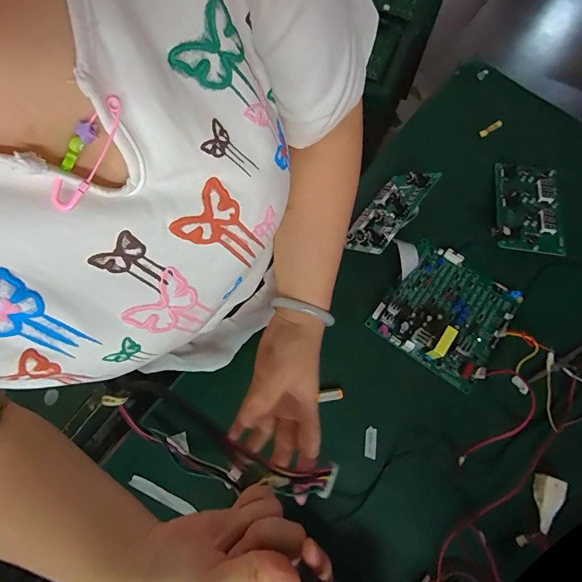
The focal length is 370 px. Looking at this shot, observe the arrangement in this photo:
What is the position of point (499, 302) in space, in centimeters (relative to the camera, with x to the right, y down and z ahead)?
(32.3, 1.8, 56.5)

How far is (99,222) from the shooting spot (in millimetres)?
191

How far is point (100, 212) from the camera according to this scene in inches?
7.40

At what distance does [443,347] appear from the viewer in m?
0.507

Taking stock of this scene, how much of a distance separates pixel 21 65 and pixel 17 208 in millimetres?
59

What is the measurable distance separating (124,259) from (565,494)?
0.583m

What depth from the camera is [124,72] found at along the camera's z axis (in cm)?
16.4

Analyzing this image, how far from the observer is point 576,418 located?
51.2cm

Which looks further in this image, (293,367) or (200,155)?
(293,367)

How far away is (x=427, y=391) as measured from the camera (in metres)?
0.545

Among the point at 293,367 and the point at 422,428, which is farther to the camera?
the point at 422,428

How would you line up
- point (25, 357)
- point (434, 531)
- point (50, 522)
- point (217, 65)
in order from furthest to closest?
1. point (434, 531)
2. point (50, 522)
3. point (25, 357)
4. point (217, 65)

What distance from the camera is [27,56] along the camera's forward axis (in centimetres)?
14.5

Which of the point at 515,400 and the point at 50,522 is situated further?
the point at 515,400

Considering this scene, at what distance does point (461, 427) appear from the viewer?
0.528 m

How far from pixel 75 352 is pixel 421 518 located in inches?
19.66

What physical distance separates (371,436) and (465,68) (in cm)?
69.5

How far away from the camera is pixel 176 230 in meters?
0.214

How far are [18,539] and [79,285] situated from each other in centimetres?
21.2

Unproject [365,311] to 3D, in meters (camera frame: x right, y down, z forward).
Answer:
(0.118, 0.032, 0.579)

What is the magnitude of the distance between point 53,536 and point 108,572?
0.057 metres

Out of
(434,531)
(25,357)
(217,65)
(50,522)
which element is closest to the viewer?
(217,65)

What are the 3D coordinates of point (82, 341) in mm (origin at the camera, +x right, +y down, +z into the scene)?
(-123, 30, 215)
